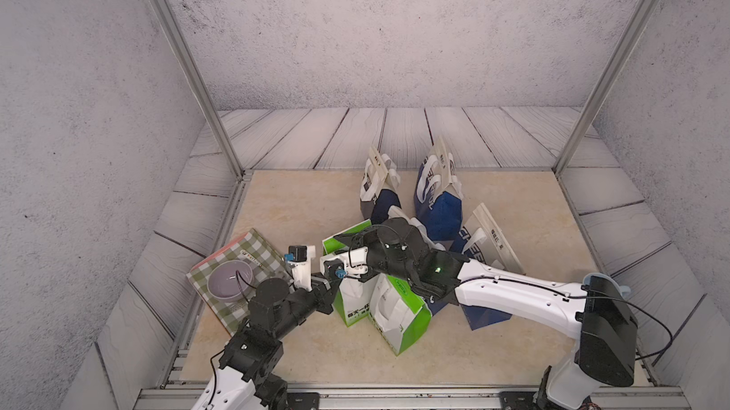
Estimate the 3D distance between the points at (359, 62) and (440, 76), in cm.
24.3
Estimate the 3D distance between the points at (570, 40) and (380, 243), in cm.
79.7
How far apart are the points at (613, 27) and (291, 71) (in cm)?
88.4
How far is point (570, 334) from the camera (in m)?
0.455
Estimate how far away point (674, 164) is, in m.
0.784
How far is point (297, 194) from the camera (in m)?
1.172
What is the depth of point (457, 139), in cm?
117.4
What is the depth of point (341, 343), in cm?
84.7
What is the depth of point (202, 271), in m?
0.958
